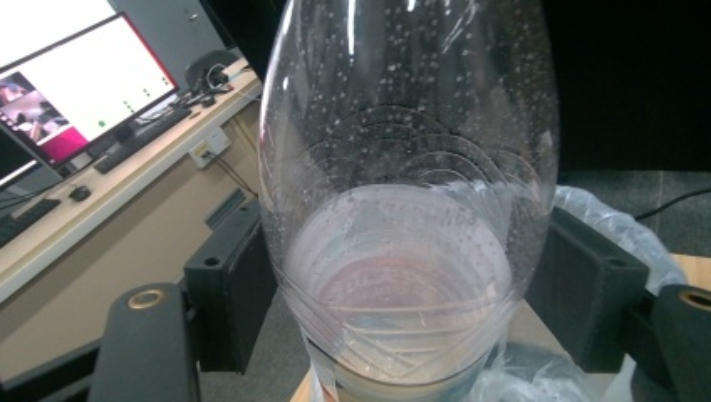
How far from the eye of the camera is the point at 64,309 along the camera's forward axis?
3.846 feet

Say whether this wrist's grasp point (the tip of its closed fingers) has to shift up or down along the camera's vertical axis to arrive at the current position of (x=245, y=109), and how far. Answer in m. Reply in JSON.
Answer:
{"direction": "up", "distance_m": 0.400}

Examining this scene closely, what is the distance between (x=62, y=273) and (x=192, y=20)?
6.670 feet

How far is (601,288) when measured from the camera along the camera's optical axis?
0.227 ft

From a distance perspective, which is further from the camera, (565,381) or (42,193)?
(42,193)

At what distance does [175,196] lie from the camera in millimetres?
1384

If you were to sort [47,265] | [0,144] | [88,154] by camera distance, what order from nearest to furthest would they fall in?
[47,265]
[0,144]
[88,154]

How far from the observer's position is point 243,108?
1549mm

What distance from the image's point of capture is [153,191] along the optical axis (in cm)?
132.0

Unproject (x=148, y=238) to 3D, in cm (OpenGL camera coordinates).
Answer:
(-76.6, -13.8, -133.8)

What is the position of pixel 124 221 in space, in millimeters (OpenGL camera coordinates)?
(-807, -72, -1265)

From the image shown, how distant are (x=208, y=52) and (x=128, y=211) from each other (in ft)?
5.600

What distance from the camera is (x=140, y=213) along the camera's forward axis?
4.258ft

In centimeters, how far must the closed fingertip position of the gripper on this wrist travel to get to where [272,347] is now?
144.4

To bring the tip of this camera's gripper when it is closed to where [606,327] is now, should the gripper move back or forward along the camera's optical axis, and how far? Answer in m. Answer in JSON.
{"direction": "back", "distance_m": 0.042}

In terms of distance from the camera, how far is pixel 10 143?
1.291 metres

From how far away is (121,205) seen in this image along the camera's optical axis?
124.2 cm

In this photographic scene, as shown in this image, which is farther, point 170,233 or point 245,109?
point 245,109

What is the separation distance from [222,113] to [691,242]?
5.585 feet

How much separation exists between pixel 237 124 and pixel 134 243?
0.607 meters

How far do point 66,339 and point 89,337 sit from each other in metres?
0.067

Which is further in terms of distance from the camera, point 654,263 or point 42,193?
point 42,193

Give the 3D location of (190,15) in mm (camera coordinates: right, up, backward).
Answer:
(-1148, 1288, -2506)

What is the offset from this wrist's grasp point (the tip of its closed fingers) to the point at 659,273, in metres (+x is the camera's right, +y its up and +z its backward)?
(0.177, -0.037, -0.108)

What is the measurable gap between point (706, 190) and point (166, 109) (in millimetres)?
2141

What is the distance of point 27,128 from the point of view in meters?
1.303

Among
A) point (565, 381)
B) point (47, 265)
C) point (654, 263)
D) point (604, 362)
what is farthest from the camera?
point (47, 265)
